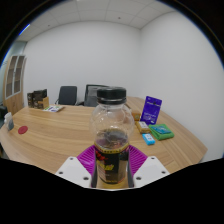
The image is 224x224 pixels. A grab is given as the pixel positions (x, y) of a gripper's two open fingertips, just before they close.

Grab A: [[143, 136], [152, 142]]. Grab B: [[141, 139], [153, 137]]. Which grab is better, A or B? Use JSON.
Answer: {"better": "B", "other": "too_narrow"}

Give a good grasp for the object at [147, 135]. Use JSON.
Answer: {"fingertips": [[144, 143], [155, 142]]}

